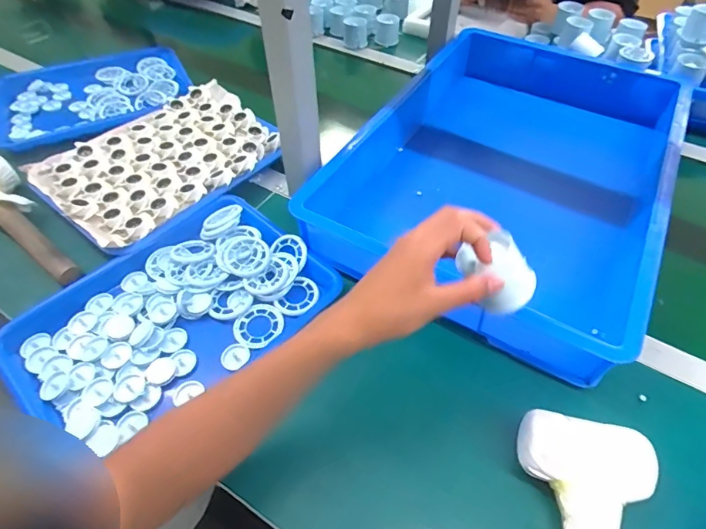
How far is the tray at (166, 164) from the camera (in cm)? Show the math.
Endpoints: (61, 213), (258, 120)
Physical span: about 34.5 cm
Span in the image = sqrt((258 - 61)^2 + (213 - 120)^2) = 218 px
Focal length: about 450 px
Depth = focal length * physical span / span in the image = 450 * 34.5 / 218 = 71.2 cm
